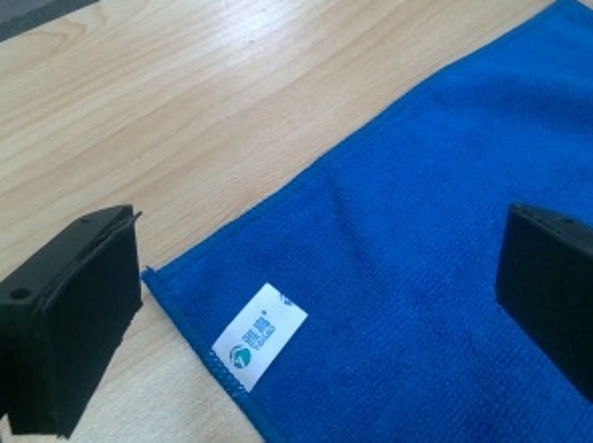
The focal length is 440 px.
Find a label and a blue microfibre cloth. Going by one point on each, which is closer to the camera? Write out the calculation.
Label: pixel (251, 343), depth ≈ 16.1 cm
Blue microfibre cloth: pixel (551, 125), depth ≈ 21.8 cm
Depths: 16.1 < 21.8
Closer to the camera: label
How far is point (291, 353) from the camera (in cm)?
16.0
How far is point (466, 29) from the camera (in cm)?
25.7
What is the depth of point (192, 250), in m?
0.180
